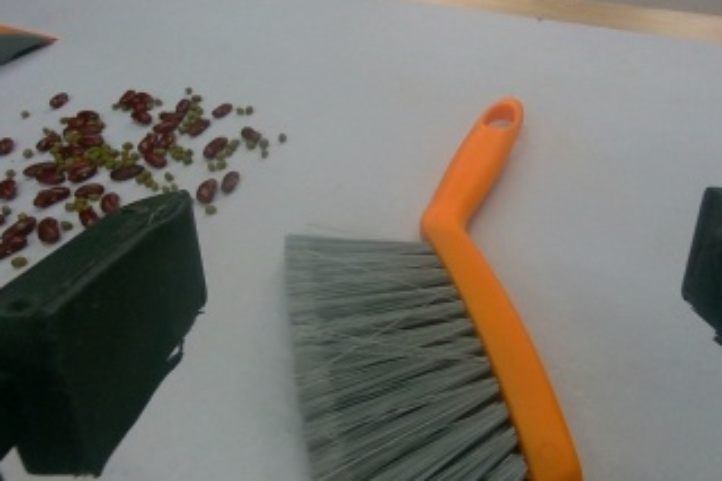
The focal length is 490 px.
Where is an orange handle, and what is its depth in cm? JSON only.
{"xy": [479, 159], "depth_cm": 24.0}
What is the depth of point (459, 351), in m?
0.173
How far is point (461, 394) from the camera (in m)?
0.163
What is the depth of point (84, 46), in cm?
38.8
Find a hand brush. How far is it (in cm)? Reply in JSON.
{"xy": [429, 403], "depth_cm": 16.2}
